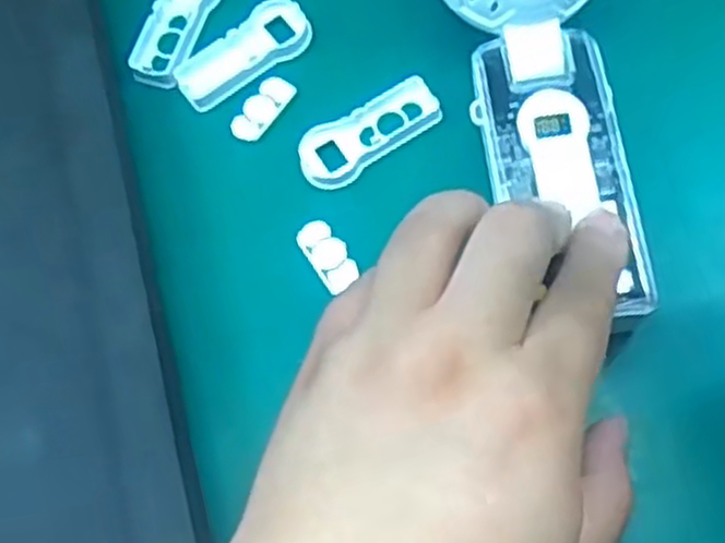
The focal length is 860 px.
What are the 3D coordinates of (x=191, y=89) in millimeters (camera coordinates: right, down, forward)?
(-65, -70, 342)

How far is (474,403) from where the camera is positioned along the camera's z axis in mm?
213

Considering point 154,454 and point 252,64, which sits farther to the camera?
point 252,64

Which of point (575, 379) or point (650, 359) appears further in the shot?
point (650, 359)

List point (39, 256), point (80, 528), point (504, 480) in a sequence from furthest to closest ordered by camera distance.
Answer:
point (39, 256)
point (80, 528)
point (504, 480)

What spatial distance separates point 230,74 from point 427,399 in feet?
0.586

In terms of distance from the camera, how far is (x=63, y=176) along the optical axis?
0.315 meters

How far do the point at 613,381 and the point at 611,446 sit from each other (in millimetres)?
38

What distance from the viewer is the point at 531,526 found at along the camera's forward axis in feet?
0.681

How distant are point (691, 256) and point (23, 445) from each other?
0.231 meters

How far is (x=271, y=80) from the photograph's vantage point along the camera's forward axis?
0.342 meters

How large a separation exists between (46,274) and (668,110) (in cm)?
22.0

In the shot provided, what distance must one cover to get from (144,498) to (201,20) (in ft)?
0.623

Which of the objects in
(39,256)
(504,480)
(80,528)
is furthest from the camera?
(39,256)

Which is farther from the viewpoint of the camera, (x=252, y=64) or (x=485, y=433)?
(x=252, y=64)

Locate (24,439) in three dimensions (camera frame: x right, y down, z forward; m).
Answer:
(-0.109, 0.055, 0.289)

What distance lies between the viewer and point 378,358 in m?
0.228

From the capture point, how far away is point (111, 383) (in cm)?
28.6

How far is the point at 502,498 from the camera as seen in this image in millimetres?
207

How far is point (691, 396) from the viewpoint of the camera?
0.284m

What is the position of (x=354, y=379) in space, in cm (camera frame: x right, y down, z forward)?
(-0.2, 2.9, 22.9)

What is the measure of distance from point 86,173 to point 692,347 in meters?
0.218

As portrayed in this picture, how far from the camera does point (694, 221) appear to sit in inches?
11.34
